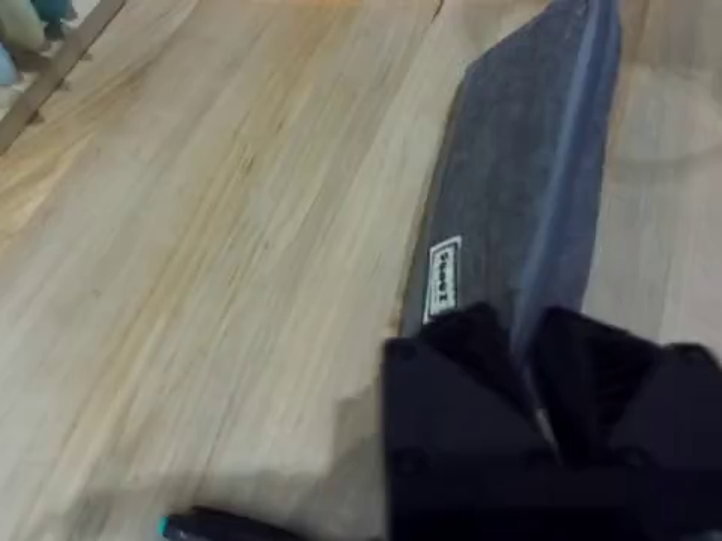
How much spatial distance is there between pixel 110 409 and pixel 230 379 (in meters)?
0.052

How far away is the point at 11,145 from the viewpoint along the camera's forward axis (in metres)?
0.293

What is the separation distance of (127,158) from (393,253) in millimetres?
150

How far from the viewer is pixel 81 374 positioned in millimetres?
250

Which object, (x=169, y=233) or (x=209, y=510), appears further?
(x=169, y=233)

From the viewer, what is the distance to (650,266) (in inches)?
11.82

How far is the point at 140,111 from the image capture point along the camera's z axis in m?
0.309

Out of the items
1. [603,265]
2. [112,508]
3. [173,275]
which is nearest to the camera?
[112,508]

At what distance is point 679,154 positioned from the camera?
0.335 m

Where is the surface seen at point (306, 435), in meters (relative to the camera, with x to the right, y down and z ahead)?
(-0.025, 0.074, 0.248)

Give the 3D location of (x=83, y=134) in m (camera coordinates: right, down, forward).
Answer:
(-0.148, -0.073, 0.300)

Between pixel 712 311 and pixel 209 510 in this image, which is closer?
pixel 209 510

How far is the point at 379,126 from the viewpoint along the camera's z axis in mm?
321

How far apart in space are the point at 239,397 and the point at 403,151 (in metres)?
0.163

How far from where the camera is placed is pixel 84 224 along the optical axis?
27.9 cm

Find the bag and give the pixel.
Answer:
(536, 179)

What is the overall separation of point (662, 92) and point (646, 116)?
0.027 meters

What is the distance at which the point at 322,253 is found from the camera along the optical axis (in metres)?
0.285
